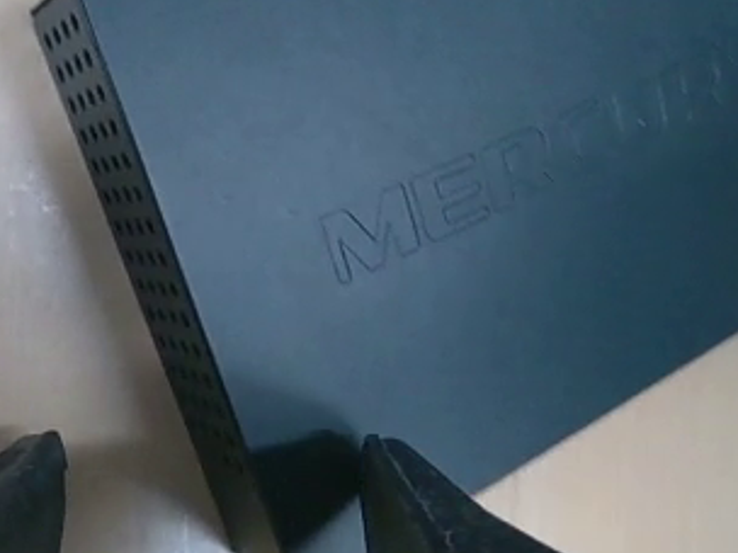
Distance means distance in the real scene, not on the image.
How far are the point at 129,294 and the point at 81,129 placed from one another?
2.8 cm

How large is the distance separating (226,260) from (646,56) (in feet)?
0.295

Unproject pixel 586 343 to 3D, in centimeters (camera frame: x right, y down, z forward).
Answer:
(3.8, 1.2, 17.6)

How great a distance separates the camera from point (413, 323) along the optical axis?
0.508ft

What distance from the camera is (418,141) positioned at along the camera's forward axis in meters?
0.153

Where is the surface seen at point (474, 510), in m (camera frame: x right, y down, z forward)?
(0.012, 0.027, 0.109)

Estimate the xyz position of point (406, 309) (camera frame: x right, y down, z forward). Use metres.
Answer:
(0.006, 0.005, 0.154)

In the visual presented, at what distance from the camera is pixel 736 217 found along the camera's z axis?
197 mm

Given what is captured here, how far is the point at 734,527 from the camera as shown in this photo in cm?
24.1

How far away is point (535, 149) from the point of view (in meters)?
0.167

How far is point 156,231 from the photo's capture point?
0.134 meters

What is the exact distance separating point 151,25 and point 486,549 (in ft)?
0.266

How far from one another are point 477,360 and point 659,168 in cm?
5.3

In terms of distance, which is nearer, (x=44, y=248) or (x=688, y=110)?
(x=44, y=248)

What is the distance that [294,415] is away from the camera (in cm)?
14.4

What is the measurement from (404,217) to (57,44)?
59 millimetres

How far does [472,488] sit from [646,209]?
61 millimetres

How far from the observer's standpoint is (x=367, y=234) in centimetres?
14.9

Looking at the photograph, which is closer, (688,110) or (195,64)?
(195,64)

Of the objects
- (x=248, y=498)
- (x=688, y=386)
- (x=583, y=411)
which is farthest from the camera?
(x=688, y=386)

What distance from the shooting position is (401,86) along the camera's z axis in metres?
0.151

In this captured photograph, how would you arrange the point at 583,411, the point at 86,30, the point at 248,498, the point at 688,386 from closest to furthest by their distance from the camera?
the point at 86,30
the point at 248,498
the point at 583,411
the point at 688,386
